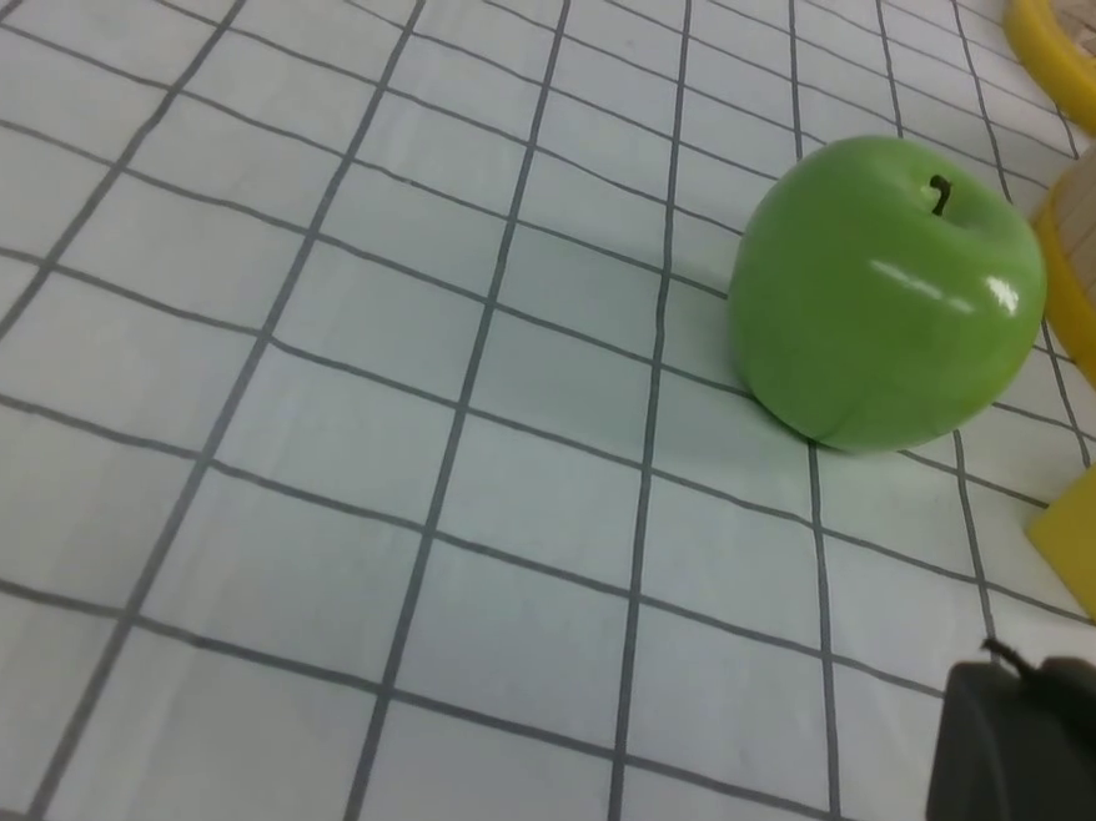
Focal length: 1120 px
I need the width of the green apple at <886, 288>. [inches]
3.1 inches
Give me the range from the camera to the green apple at <886, 288>. [inches]
10.6 inches
